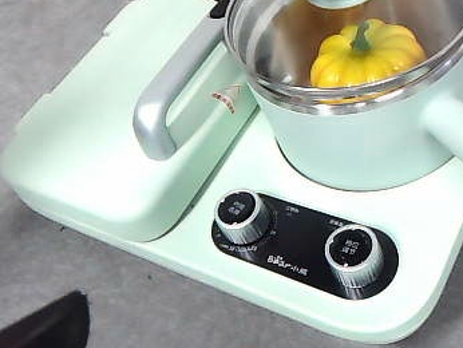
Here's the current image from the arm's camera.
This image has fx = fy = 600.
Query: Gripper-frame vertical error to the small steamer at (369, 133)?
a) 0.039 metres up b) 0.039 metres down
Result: b
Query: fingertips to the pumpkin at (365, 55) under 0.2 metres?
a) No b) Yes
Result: a
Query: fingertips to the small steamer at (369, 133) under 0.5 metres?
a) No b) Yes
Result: b
